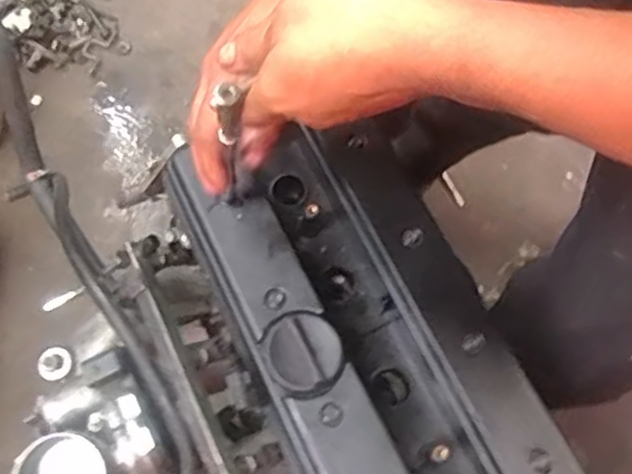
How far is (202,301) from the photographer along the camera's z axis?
2.229 feet

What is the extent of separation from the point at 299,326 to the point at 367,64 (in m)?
0.248

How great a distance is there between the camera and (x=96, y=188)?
4.016 ft

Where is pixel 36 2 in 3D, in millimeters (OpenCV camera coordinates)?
(-526, -442, 1328)

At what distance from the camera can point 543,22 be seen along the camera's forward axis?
0.959 ft

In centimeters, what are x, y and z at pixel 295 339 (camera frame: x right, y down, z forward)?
(-1.5, 7.4, 52.6)

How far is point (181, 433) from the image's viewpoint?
559mm

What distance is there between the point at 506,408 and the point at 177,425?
0.815 feet

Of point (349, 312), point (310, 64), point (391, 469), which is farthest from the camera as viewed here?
point (349, 312)

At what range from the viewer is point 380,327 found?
0.597 m

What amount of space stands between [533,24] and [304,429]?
1.090ft

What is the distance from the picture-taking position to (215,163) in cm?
46.9

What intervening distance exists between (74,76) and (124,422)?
2.977ft

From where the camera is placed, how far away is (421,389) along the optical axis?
0.581m

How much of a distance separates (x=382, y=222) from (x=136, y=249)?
211 mm

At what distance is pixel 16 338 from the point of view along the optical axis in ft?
3.725

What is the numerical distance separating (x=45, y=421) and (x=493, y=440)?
1.131 feet

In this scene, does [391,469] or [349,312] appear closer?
[391,469]

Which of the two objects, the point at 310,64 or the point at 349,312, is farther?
the point at 349,312

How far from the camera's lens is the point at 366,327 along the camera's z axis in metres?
0.600

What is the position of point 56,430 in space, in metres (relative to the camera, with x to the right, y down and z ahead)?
(-0.201, 0.149, 0.558)

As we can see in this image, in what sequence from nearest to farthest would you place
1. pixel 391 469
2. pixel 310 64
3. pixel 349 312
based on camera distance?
pixel 310 64
pixel 391 469
pixel 349 312
